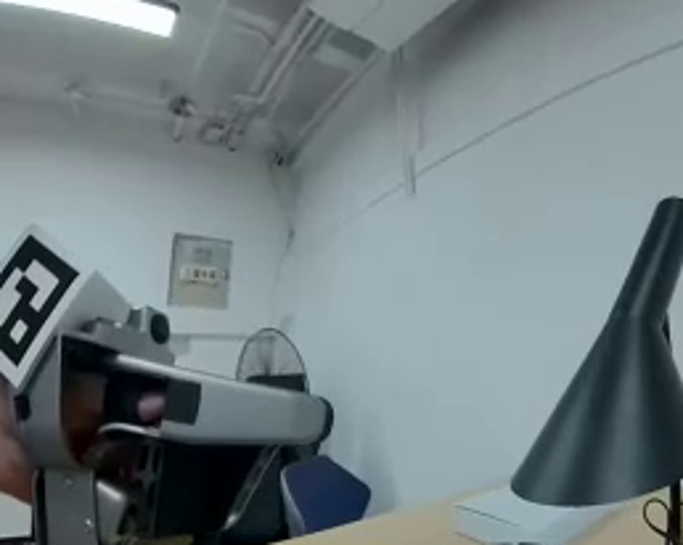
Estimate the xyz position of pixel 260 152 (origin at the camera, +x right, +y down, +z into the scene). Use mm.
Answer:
(-710, -1016, 3676)

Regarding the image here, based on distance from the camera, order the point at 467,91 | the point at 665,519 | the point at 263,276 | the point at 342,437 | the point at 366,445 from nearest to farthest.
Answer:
the point at 665,519
the point at 467,91
the point at 366,445
the point at 342,437
the point at 263,276

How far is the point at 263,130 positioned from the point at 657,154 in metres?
3.02

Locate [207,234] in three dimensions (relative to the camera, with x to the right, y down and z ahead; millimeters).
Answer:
(-1035, -303, 3363)

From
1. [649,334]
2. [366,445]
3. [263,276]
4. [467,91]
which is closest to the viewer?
[649,334]

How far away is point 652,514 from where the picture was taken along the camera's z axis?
575 mm

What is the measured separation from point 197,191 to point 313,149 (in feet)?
3.12

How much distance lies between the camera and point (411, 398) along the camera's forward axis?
180.3 cm

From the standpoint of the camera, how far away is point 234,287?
337.1cm

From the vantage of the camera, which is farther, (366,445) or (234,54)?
(234,54)

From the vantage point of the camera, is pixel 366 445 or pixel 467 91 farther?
pixel 366 445

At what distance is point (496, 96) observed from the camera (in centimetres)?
164.1

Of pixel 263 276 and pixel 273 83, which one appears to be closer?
pixel 273 83

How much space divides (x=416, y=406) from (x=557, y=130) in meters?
1.31

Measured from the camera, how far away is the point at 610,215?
1054 millimetres

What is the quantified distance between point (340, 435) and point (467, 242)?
4.810ft

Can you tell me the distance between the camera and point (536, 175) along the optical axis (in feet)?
4.45

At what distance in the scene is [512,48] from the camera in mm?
1615

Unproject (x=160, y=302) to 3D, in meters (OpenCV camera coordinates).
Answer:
(-1.325, 0.185, 3.102)

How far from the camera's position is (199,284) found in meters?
3.26

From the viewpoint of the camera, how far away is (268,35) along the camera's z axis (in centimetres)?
260.5

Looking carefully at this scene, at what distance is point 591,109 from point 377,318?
1.44 meters

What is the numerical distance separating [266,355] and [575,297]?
2072mm
